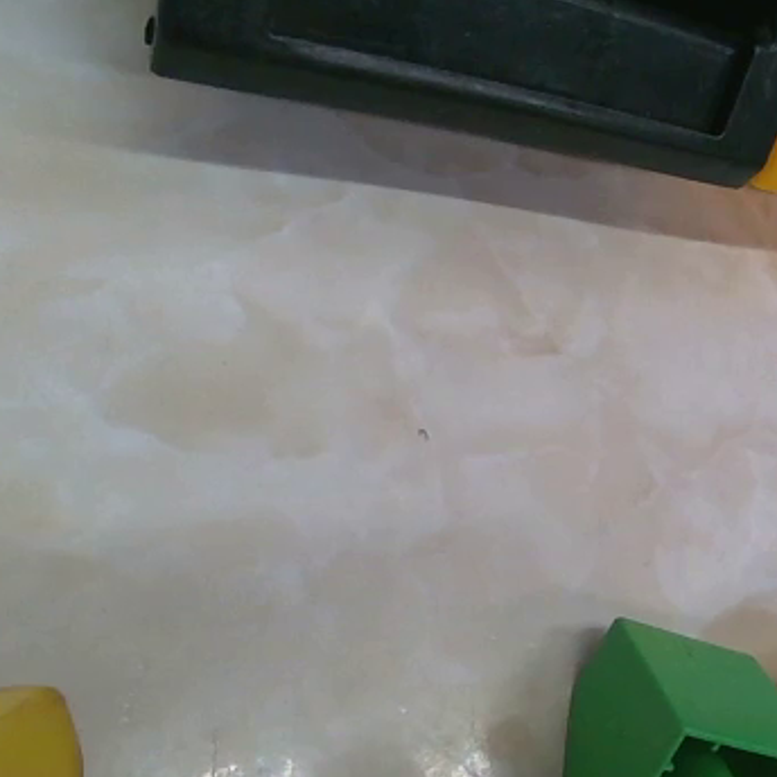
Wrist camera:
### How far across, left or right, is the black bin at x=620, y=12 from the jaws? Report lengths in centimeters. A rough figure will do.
For the black bin at x=620, y=12: 2 cm to the right.

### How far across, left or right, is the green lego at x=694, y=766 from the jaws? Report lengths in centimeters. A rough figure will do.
For the green lego at x=694, y=766: 3 cm to the right.

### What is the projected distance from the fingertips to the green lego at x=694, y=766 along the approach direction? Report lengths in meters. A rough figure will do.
It's 0.03 m.

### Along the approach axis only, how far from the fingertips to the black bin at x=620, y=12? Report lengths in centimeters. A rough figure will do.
The black bin at x=620, y=12 is 10 cm ahead.

